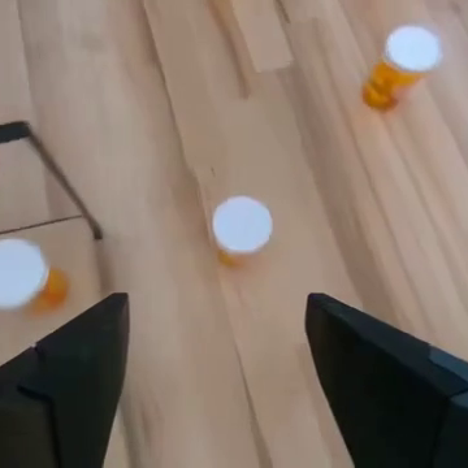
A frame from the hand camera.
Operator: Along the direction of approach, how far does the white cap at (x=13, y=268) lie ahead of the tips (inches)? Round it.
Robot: 6 inches.
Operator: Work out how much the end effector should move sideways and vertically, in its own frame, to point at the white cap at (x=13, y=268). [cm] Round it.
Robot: Left: 12 centimeters / down: 6 centimeters.
